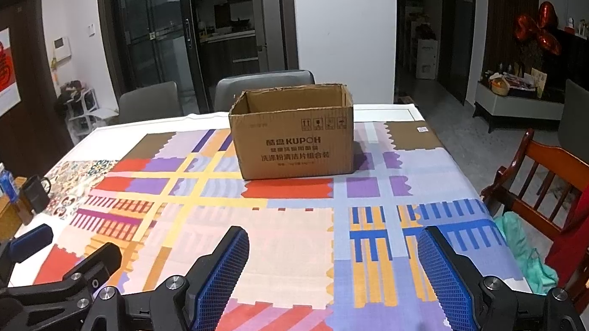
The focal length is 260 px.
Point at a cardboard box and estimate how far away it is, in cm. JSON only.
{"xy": [295, 131], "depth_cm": 48.3}
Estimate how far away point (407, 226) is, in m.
0.423
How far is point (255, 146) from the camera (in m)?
0.494
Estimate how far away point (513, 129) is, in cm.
225.3
